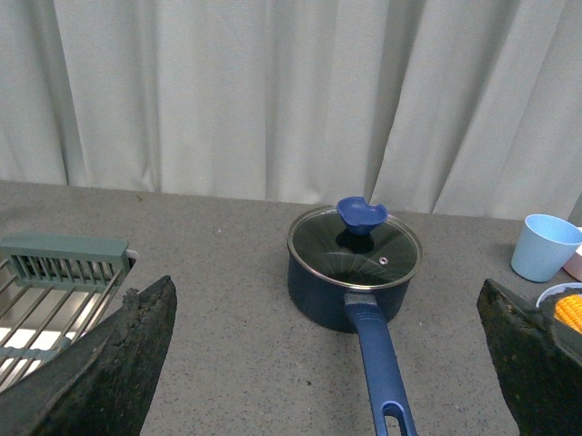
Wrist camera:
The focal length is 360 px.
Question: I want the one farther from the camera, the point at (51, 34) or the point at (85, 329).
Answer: The point at (51, 34).

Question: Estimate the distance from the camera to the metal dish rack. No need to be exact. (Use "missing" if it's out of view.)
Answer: 22 inches.

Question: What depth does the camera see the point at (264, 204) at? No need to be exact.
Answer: 28 inches.

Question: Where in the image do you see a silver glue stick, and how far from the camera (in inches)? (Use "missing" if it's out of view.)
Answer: missing

